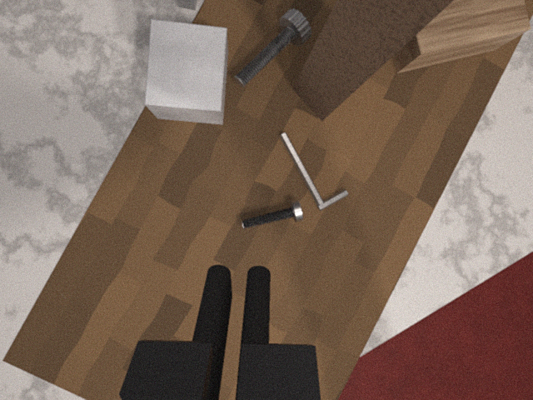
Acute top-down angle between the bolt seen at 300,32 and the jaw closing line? ~46°
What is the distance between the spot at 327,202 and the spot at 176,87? ~0.16m
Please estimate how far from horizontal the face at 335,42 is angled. ~90°
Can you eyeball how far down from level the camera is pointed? ~85°
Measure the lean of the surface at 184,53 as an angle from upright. ~90°
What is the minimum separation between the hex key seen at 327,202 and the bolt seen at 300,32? ~0.05m
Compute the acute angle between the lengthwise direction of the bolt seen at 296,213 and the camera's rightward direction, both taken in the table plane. ~14°
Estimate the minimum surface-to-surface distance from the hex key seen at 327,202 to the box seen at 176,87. ~0.05m
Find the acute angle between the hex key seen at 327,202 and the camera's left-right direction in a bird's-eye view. ~61°
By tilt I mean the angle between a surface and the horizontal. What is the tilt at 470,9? ~0°
